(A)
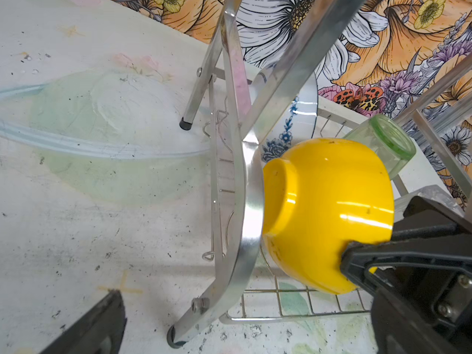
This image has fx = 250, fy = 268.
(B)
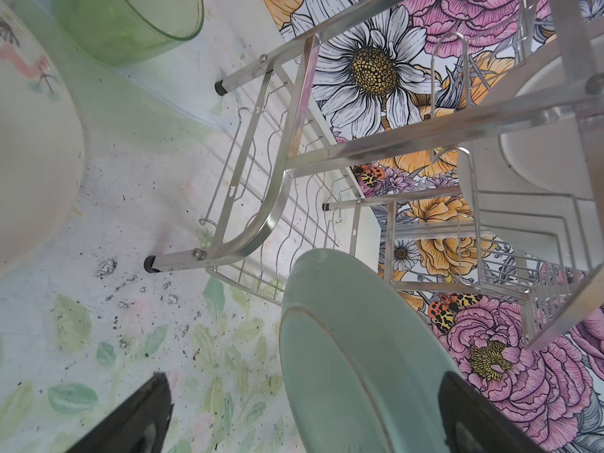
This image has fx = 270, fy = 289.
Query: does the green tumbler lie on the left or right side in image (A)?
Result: Right
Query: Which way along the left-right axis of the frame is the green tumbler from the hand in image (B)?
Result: Left
